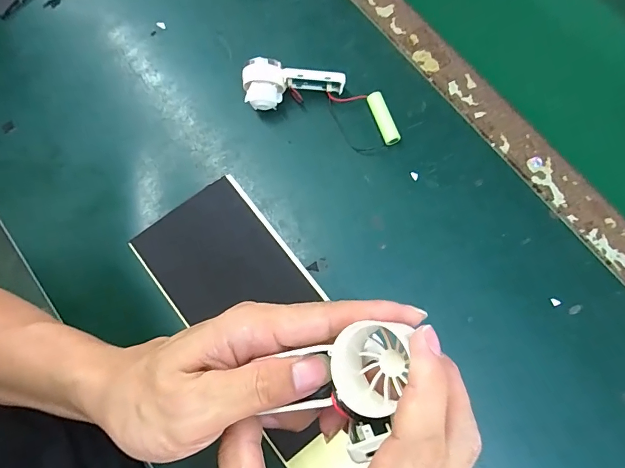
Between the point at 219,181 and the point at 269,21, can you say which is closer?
the point at 219,181

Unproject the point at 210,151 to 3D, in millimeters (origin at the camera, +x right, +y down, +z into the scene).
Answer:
(-97, -79, 397)

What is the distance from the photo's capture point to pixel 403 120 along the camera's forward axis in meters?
0.394

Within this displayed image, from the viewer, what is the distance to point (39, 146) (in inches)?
15.80

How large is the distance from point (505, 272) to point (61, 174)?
16.34 inches

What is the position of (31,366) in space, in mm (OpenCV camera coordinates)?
(-160, 75, 238)

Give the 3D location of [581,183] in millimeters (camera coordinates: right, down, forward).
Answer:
(242, -46, 374)

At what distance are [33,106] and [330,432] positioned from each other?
416mm

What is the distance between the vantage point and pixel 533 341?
345 millimetres

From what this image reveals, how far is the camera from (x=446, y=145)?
1.273 feet

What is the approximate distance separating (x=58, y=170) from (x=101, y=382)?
0.264 metres

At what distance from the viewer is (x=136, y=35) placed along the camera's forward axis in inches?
17.18

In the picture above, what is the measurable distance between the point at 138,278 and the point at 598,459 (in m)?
0.408

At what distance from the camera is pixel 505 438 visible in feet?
1.076

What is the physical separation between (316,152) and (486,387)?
24.9 cm

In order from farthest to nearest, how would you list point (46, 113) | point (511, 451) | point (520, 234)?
point (46, 113) → point (520, 234) → point (511, 451)

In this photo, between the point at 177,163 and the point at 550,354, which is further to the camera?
the point at 177,163

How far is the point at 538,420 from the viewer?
13.08 inches

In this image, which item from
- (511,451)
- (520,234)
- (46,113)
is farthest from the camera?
(46,113)

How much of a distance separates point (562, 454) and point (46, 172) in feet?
1.672

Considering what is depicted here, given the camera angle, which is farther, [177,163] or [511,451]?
[177,163]

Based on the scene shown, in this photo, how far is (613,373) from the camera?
1.112 feet

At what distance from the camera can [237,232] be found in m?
0.365
